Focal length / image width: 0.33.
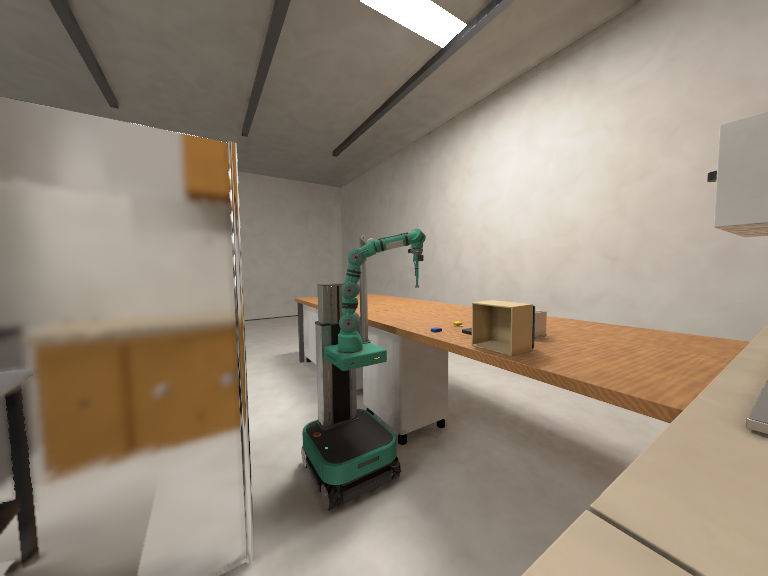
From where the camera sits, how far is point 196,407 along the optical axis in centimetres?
114.3

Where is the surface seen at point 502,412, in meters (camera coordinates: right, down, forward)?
(1.086, 1.141, 2.574)

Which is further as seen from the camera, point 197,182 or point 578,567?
point 197,182

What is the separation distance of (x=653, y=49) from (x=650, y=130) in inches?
29.84

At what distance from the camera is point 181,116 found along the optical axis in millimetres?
4731

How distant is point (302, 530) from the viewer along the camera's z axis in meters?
1.428

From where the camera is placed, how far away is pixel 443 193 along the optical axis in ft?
16.848

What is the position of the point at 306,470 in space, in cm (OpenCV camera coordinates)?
(-51.2, 120.6, 185.7)

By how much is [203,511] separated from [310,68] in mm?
4525

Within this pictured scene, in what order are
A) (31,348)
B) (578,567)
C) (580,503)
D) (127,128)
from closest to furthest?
(578,567), (31,348), (127,128), (580,503)

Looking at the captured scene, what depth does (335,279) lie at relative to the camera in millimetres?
9056

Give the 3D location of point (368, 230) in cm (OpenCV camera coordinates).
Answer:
(-41.5, -153.9, 751.8)

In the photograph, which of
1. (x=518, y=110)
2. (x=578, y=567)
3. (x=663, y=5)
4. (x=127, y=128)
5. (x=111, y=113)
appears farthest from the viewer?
(x=111, y=113)

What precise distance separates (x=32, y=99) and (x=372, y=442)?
6.906 metres

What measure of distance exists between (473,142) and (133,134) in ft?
15.071

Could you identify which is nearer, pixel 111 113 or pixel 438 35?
pixel 438 35

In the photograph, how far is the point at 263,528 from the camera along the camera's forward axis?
144.1cm

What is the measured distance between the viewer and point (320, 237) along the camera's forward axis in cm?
872.4

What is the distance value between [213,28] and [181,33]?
0.392m

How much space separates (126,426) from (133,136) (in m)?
1.049

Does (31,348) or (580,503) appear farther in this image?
(580,503)

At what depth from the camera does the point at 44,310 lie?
907mm

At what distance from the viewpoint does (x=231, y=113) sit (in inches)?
183.45
